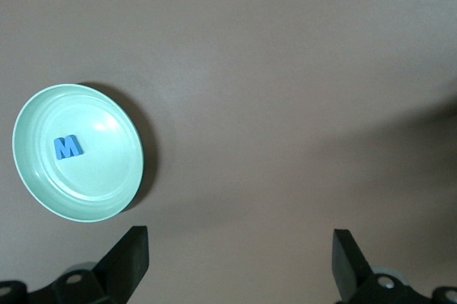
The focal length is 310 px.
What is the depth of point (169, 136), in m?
0.436
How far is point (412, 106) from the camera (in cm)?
38.5
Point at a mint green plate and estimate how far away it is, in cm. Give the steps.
Location: (85, 186)
Opposite edges: (27, 102), (128, 203)
Size in pixels = √((128 − 27)² + (203 − 102)²) = 143 px
Physical size ≈ 19.8 cm
Distance from the camera = focal length × physical size / size in pixels = 310 × 19.8 / 143 = 42.9 cm
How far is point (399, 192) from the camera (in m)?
0.406
